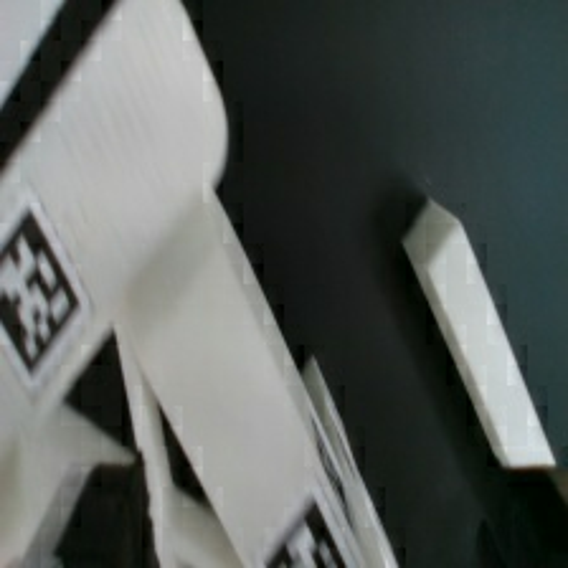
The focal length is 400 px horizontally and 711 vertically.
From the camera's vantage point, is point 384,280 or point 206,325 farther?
point 384,280

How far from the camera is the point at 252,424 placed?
119mm

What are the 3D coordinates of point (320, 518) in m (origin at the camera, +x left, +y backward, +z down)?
(-0.010, -0.127, 0.043)

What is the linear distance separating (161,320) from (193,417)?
0.019 metres

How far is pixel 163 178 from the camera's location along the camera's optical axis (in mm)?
96

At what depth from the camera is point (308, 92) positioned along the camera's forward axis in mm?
204

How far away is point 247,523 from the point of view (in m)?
0.125

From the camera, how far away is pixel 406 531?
0.839ft

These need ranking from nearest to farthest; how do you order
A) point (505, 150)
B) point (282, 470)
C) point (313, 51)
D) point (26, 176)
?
point (26, 176), point (282, 470), point (313, 51), point (505, 150)

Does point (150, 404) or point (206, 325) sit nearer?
point (206, 325)

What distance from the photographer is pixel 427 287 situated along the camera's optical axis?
0.216 metres

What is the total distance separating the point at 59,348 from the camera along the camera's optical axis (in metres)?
0.102

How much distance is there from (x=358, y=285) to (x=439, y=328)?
0.051 metres

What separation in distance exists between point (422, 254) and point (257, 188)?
0.284 ft

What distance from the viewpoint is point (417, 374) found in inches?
9.37

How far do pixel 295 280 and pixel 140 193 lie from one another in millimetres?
130

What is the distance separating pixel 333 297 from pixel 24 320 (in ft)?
0.504

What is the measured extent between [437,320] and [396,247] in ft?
0.114

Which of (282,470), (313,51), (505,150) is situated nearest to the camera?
(282,470)

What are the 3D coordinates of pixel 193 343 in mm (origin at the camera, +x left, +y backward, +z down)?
(26, -112, 10)

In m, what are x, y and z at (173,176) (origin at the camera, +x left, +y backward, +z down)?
(0.027, -0.096, -0.014)

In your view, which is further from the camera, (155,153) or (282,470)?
(282,470)

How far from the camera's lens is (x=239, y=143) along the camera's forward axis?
20.3 cm
